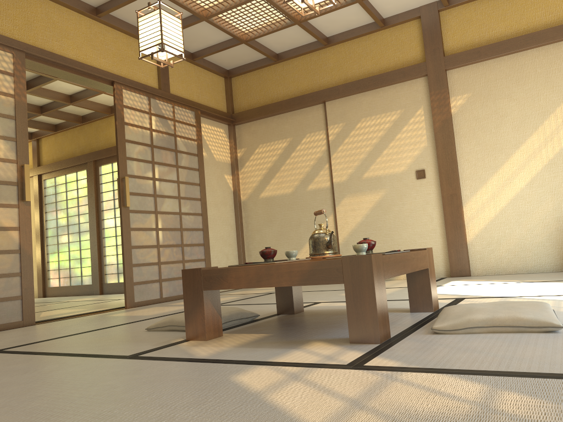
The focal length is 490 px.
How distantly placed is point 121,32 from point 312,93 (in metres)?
2.30

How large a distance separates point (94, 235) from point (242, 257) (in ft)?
9.83

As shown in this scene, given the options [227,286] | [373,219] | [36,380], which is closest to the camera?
[36,380]

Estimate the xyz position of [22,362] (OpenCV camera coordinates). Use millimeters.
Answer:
(-1152, 677, 2171)

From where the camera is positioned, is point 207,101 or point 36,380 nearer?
point 36,380

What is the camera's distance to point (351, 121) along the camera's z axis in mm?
5860

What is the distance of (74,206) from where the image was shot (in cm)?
844

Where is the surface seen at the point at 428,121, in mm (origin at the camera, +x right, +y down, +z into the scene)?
(1621, -994, 5394)

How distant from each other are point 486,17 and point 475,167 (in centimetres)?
157

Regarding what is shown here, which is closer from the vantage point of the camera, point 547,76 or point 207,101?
point 547,76

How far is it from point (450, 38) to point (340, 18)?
4.01ft

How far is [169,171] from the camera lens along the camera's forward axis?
214 inches

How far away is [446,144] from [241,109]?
9.24 ft

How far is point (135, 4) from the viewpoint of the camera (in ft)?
16.0

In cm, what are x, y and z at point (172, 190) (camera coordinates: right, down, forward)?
(-121, -23, 545)

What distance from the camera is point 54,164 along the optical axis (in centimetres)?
862

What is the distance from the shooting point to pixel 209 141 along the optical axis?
248 inches

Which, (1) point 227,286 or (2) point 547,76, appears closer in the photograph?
(1) point 227,286

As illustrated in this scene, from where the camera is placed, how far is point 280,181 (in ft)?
20.9

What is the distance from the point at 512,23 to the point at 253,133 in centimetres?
331

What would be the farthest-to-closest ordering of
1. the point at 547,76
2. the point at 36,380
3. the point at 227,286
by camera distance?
1. the point at 547,76
2. the point at 227,286
3. the point at 36,380

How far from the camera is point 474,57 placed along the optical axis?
201 inches

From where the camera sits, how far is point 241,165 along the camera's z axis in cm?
668
